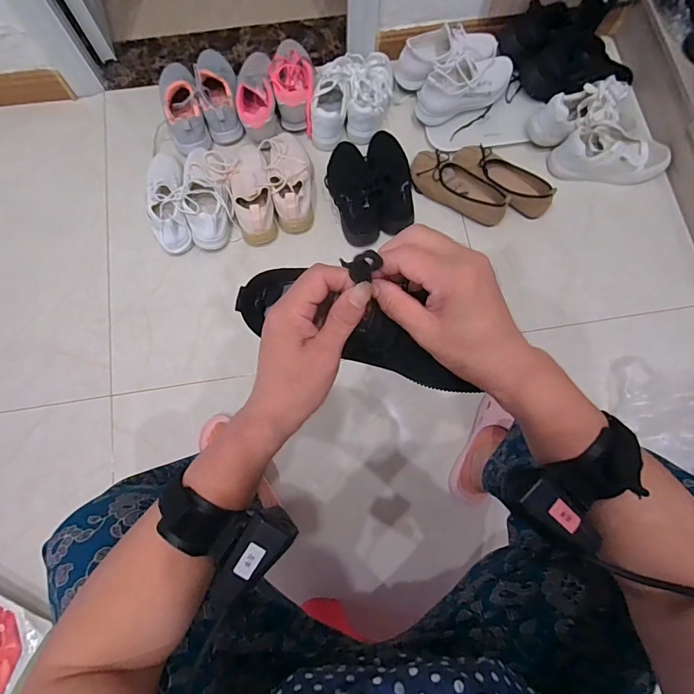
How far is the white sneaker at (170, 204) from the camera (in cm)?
91.7
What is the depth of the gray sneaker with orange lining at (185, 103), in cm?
96.5
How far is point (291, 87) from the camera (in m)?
0.953
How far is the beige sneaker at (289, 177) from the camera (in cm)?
92.8
